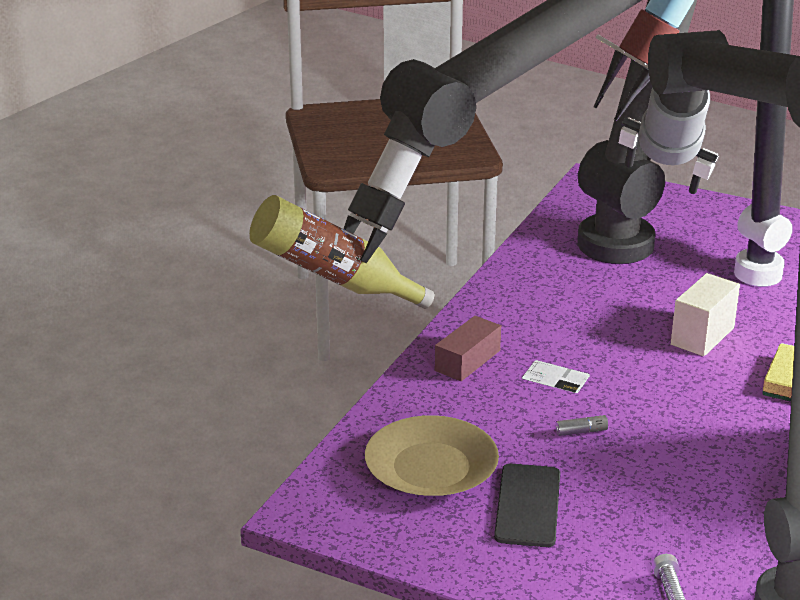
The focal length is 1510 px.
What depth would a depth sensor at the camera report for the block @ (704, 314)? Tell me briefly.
Roughly 2.21 m from the viewpoint.
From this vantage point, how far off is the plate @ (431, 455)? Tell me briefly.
About 2.03 m from the camera.
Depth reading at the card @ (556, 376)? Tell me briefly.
Approximately 2.20 m.
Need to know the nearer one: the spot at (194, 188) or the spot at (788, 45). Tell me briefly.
the spot at (788, 45)
